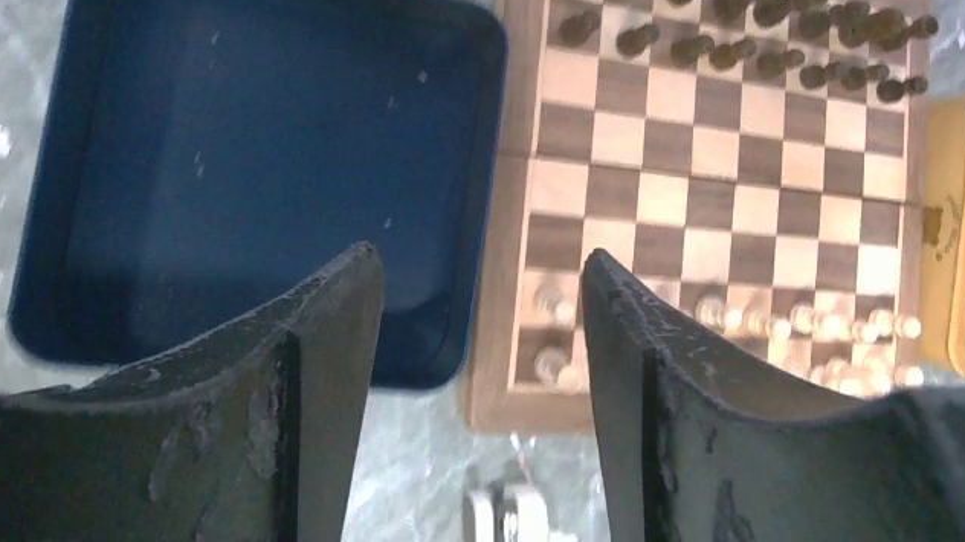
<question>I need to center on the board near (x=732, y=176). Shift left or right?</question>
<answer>The answer is right.</answer>
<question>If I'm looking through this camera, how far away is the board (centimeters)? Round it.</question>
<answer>The camera is 38 cm from the board.</answer>
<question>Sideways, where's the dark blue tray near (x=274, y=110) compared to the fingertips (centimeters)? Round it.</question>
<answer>About 11 cm left.</answer>
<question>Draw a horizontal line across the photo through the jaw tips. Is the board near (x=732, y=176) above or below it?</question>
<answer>The board near (x=732, y=176) appears above the jaw tips in the photo.</answer>
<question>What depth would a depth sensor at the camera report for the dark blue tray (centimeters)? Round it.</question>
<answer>Roughly 33 cm from the viewpoint.</answer>
